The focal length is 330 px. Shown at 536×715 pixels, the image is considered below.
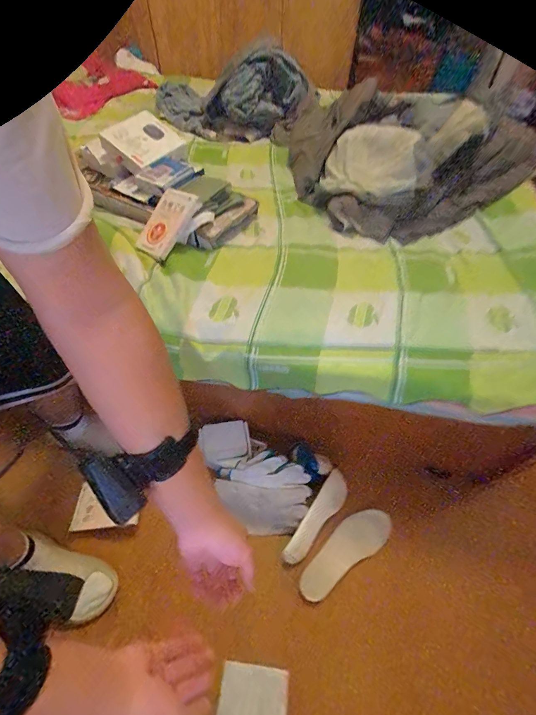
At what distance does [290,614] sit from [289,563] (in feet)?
0.31

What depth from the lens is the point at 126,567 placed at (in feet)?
2.49

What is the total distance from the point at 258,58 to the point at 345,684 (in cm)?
169.6

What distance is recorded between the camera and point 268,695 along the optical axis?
2.056ft

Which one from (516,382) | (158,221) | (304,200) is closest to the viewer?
(516,382)

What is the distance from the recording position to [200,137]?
45.68 inches

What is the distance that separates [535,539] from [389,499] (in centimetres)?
27.7

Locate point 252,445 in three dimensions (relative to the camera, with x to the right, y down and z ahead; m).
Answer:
(-0.040, 0.227, 0.844)

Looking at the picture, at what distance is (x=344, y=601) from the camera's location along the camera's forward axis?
725 mm

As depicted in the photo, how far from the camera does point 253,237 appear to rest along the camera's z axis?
2.742ft

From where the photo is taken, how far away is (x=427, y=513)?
73.8 cm

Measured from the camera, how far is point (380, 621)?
69.8 centimetres

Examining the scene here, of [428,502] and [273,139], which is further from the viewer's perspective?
[273,139]

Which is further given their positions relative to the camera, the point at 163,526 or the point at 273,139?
the point at 273,139

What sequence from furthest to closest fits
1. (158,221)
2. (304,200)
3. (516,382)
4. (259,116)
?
(259,116), (304,200), (158,221), (516,382)

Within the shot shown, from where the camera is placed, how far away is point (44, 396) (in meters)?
0.52

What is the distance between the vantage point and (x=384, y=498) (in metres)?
0.77

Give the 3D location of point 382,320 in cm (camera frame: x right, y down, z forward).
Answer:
(23.7, -7.6, 67.2)

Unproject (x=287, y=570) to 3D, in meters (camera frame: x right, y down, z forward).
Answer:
(0.046, 0.491, 0.752)

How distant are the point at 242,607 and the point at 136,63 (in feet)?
6.80

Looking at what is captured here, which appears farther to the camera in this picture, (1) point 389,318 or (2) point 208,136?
(2) point 208,136

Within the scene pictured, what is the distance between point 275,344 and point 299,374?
0.254ft

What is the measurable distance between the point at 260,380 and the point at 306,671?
1.979ft
